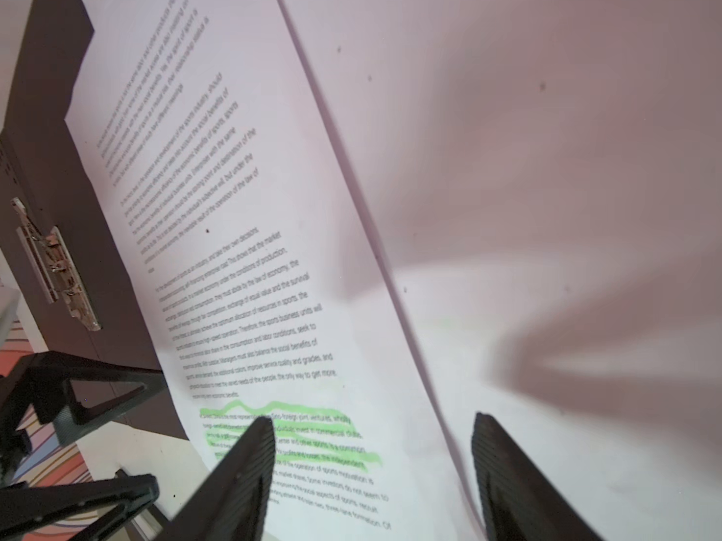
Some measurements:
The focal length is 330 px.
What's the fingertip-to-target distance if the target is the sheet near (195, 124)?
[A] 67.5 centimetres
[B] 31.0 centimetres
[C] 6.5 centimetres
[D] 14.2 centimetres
D
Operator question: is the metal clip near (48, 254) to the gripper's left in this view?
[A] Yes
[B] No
A
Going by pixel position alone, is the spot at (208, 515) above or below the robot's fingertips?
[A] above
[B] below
B
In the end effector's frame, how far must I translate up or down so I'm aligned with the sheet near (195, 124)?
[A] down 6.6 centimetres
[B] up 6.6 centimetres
B
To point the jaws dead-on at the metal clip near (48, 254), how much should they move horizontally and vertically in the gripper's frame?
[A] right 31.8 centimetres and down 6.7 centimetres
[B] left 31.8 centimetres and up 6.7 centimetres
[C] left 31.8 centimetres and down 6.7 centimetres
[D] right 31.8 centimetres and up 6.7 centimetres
C
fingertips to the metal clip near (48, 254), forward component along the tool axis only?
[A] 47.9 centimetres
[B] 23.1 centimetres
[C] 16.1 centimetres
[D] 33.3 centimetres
B
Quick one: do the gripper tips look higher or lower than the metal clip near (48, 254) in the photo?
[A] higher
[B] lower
B
